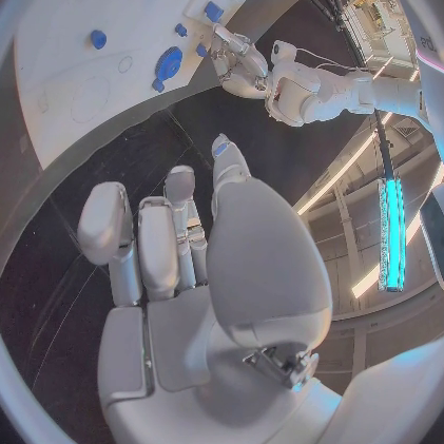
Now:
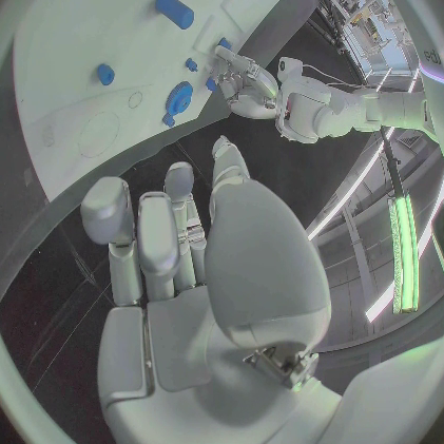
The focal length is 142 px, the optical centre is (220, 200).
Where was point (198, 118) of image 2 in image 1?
[189, 85]
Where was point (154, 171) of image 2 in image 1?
[145, 140]
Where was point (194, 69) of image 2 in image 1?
[184, 34]
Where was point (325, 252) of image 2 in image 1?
[315, 227]
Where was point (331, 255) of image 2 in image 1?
[321, 231]
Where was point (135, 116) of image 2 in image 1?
[125, 81]
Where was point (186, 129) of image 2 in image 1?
[176, 95]
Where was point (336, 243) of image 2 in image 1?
[326, 219]
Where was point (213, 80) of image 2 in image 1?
[204, 46]
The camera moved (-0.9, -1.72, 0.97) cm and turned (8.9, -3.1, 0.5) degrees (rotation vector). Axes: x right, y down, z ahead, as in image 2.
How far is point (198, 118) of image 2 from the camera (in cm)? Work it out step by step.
Match in image 1: (189, 85)
Lens distortion: too large to triangulate
Depth ~ 42.6 cm
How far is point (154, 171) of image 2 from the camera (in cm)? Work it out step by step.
Match in image 1: (145, 140)
Lens distortion: too large to triangulate
Depth ~ 71.1 cm
